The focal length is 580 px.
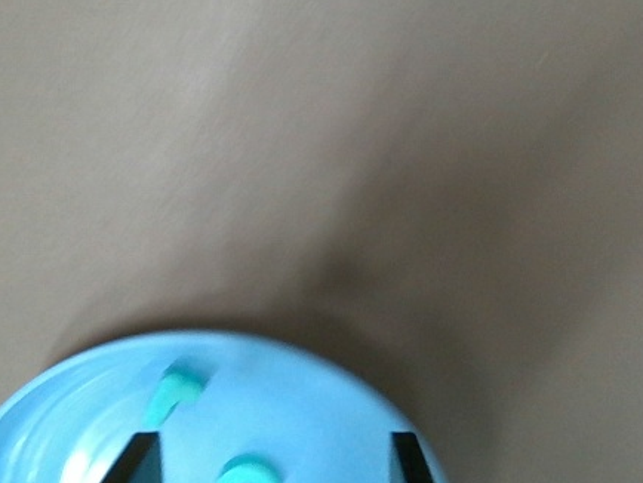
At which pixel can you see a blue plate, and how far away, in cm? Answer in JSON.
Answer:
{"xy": [322, 397], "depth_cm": 21.9}

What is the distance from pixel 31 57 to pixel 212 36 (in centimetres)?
6.5

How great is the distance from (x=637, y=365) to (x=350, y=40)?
170mm

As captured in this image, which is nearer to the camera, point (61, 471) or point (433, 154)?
point (433, 154)

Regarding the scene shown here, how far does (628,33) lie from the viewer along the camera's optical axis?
201 mm

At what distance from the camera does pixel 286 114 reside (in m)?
0.206

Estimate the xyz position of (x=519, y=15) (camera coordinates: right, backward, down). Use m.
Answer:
(0.068, -0.199, -0.078)

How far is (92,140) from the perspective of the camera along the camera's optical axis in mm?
207

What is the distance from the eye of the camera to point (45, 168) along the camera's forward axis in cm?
20.9

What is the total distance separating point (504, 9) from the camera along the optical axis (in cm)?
19.8

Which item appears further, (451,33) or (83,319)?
(83,319)

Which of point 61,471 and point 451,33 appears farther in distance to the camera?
point 61,471

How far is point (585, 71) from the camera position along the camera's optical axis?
204mm

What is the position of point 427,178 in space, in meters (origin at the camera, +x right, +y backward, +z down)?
(0.039, -0.212, -0.023)

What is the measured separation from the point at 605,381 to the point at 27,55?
9.95 inches

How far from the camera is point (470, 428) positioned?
0.779 ft

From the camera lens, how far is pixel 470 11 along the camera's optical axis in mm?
198

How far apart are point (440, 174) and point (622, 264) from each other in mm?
80
